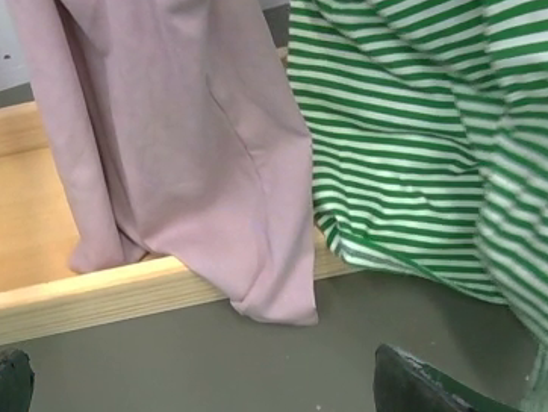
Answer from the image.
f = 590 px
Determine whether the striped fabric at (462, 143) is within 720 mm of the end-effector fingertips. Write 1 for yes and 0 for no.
1
